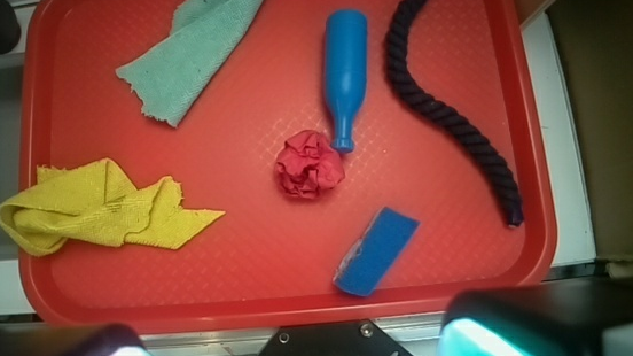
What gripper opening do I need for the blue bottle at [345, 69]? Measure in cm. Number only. 3.0
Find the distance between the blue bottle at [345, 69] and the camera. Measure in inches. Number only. 10.7
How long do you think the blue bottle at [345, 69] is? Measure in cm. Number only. 10.7
